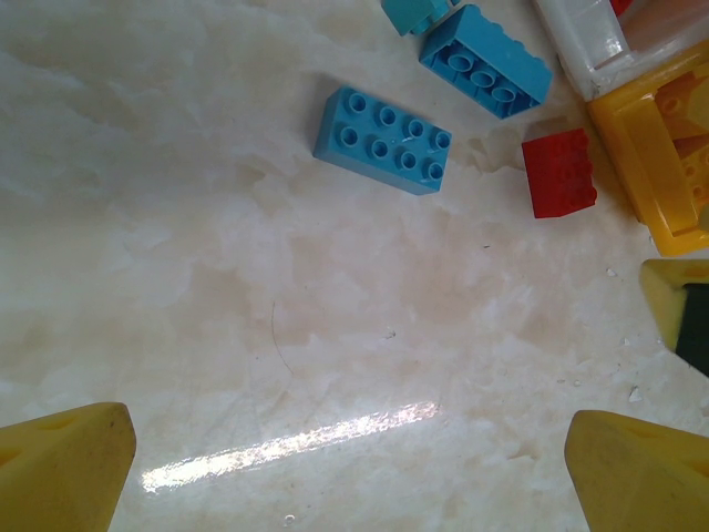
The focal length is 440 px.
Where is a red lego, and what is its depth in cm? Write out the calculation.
Location: (559, 171)
Endpoints: (553, 134), (568, 214)
Size in the image = sqrt((568 - 553)^2 + (214 - 134)^2) = 81 px
Physical size ≈ 4.7 cm
Distance = focal length * physical size / size in the image = 440 * 4.7 / 81 = 25.5 cm
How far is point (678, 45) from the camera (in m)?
0.23
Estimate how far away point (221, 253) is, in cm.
20.0
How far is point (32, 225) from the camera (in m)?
0.17
